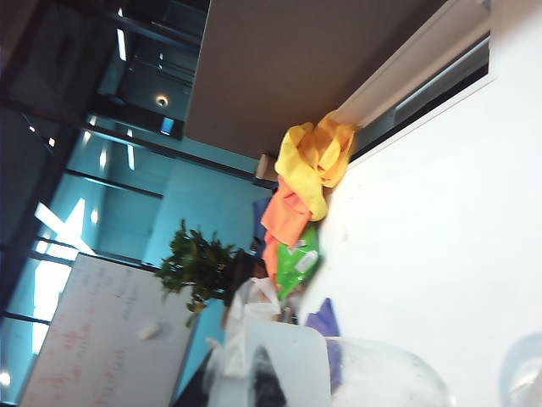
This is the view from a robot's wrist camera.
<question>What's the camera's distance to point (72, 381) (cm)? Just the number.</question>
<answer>249</answer>
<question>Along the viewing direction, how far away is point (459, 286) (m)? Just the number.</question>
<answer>0.41</answer>
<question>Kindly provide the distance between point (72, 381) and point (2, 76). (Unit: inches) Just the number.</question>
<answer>96</answer>
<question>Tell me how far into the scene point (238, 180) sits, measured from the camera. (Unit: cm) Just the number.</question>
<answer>354</answer>
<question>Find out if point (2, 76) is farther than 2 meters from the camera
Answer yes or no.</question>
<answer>Yes.</answer>
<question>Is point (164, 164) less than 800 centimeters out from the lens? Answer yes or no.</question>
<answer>Yes.</answer>
